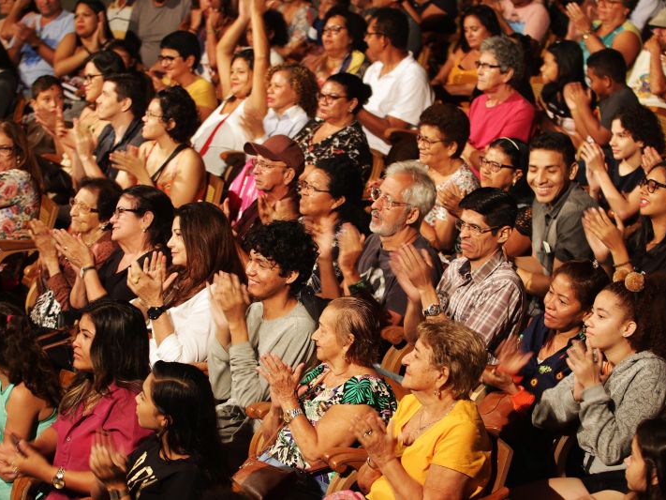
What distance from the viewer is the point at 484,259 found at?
27.4ft

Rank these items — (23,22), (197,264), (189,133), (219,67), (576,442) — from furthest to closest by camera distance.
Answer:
(23,22), (219,67), (189,133), (197,264), (576,442)

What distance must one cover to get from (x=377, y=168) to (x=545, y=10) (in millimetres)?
4030

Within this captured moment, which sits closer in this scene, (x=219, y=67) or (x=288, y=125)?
(x=288, y=125)

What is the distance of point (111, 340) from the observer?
6946 millimetres

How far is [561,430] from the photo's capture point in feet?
22.6

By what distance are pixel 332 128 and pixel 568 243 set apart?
2357 millimetres

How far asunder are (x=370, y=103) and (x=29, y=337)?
18.7 feet

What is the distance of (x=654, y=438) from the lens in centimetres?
534

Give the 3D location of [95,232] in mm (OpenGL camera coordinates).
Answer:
(-1213, 91, -10400)

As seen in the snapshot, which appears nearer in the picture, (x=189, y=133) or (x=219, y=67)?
(x=189, y=133)

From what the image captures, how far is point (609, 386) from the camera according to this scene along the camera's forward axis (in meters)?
6.65

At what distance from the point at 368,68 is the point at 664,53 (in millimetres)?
2165

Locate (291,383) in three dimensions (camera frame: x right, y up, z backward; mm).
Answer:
(-135, -436, -6692)

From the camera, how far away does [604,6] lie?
13.9 meters

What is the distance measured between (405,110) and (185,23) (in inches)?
200

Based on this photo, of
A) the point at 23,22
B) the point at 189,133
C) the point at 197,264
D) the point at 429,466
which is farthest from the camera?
the point at 23,22

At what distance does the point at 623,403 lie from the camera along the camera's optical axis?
6.46m

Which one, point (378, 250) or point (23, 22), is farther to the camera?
point (23, 22)

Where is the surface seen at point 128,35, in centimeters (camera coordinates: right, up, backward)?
(-177, 186, -1771)

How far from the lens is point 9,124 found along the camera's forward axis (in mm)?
12026

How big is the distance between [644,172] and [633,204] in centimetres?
36

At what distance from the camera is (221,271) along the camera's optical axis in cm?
789
